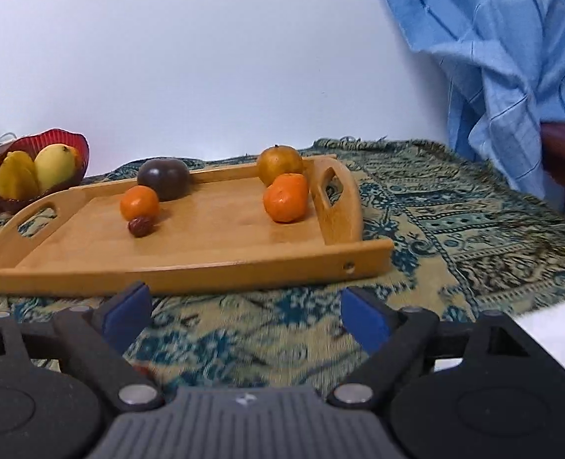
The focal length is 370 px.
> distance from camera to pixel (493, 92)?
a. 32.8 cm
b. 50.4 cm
b.
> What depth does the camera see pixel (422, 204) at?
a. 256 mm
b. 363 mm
b.
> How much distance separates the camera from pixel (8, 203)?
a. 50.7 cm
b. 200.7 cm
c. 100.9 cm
a.
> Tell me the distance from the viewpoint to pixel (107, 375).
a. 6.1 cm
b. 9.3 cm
a.
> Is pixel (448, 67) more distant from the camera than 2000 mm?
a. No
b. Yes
a.
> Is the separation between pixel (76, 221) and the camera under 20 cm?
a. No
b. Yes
a.
